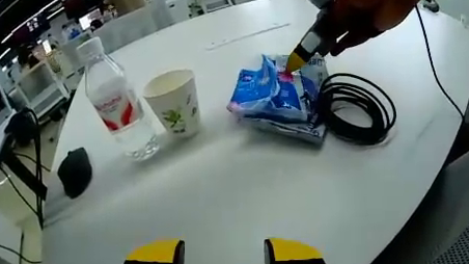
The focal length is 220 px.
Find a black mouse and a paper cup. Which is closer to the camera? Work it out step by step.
Black mouse: at (76, 173), depth ≈ 27.8 cm
Paper cup: at (170, 94), depth ≈ 25.0 cm
Comparison: 25.0 < 27.8
Answer: paper cup
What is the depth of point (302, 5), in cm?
80.1
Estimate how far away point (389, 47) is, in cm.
39.3
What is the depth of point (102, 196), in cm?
26.2
